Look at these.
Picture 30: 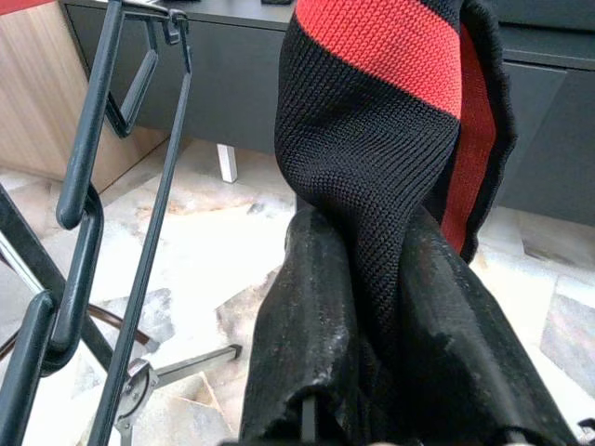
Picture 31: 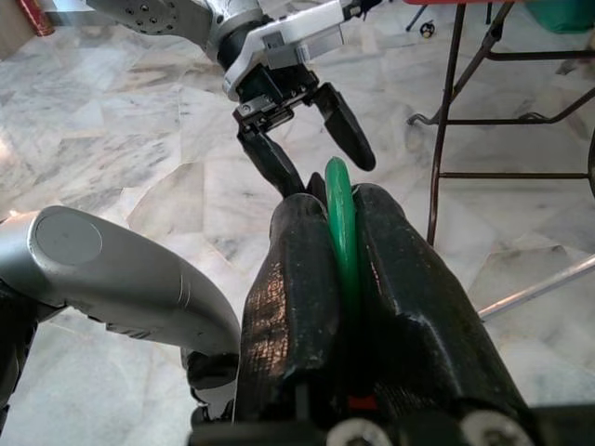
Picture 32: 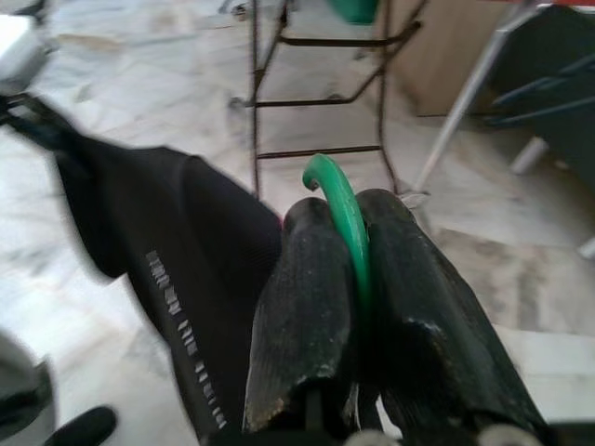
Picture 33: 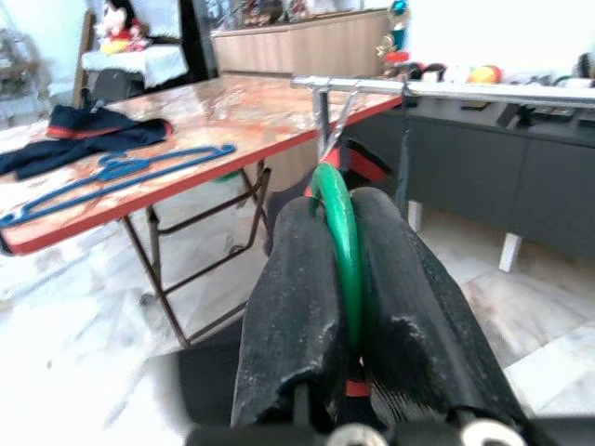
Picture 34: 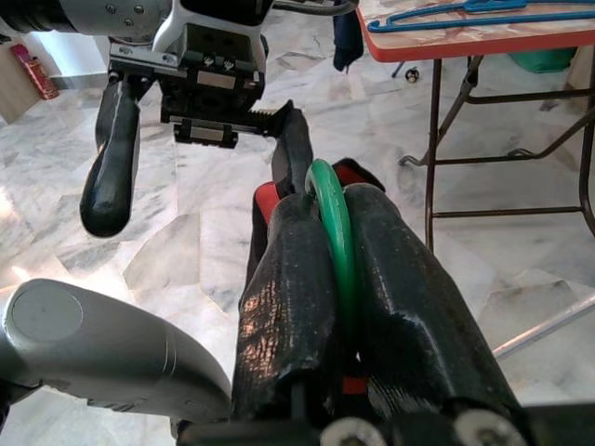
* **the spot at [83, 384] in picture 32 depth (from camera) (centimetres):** 80.3
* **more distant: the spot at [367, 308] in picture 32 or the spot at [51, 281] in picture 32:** spot at [51, 281] in picture 32
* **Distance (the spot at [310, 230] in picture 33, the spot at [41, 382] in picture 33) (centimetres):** 143.1
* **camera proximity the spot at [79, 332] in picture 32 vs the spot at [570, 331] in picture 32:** spot at [79, 332] in picture 32
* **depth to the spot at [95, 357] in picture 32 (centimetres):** 83.6
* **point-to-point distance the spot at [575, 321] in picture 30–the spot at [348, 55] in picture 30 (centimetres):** 109.7
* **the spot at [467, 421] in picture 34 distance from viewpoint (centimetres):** 6.1
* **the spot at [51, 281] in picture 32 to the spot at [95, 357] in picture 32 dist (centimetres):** 23.5
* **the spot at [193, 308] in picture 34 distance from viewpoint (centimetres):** 107.7
